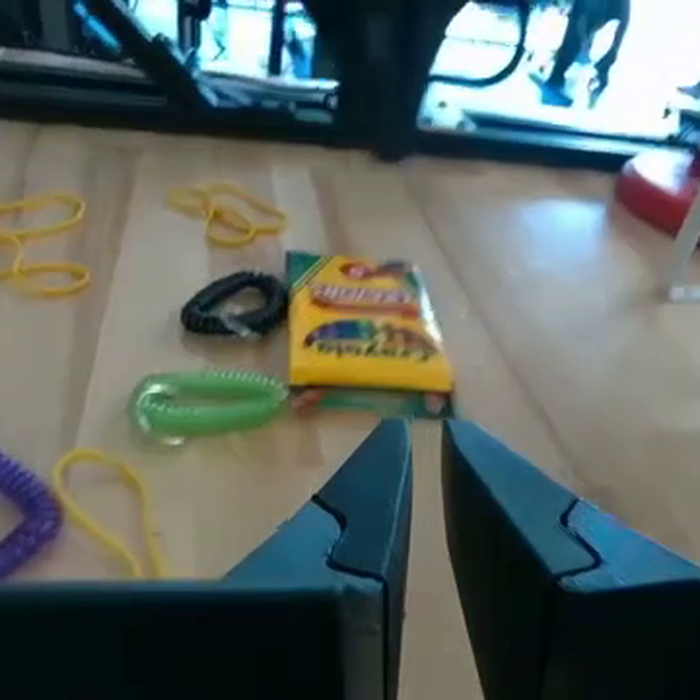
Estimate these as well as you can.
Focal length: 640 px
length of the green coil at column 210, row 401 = 5.8 cm
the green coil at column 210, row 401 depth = 24.7 cm
